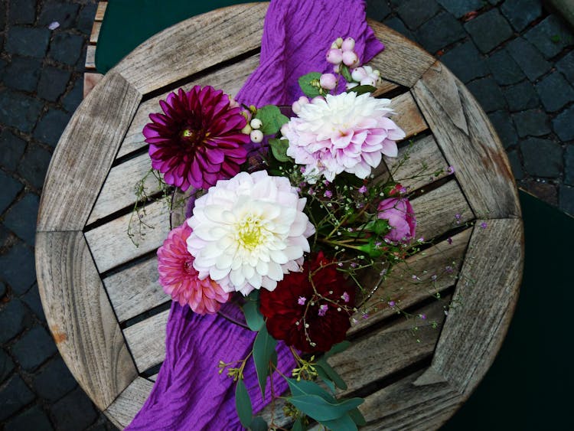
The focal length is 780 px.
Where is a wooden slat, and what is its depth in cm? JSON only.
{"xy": [82, 317], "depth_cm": 109.7}
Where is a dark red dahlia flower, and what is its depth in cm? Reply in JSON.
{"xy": [197, 138], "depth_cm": 85.5}
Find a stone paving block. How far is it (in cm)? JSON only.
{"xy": [440, 32], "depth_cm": 157.9}
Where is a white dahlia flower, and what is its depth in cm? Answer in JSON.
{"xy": [249, 232], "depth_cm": 79.4}
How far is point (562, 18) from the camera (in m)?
1.571
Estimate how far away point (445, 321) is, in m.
1.102
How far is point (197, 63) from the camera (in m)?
1.122
